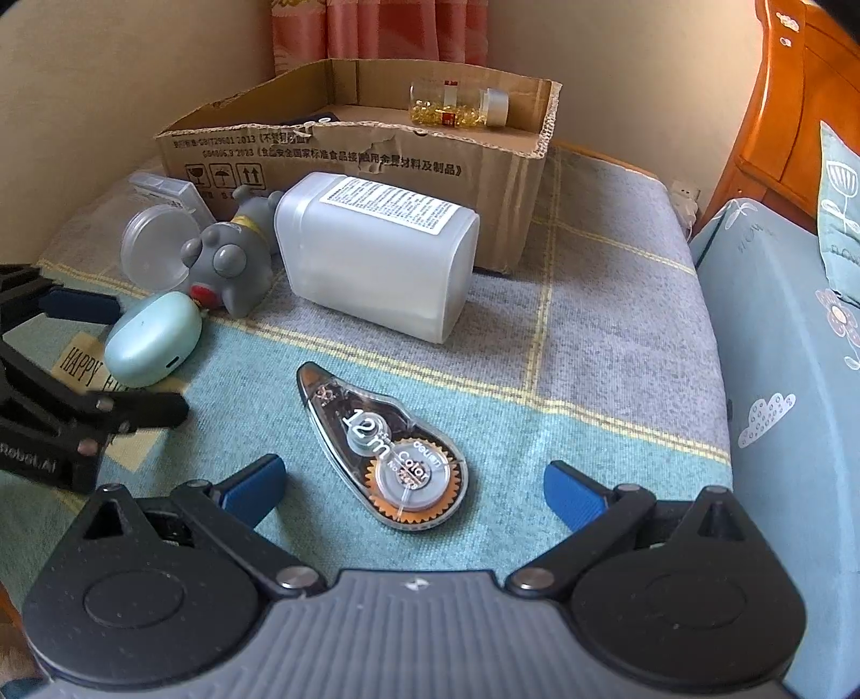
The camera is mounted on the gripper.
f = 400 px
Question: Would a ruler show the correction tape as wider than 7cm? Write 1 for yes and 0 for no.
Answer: 0

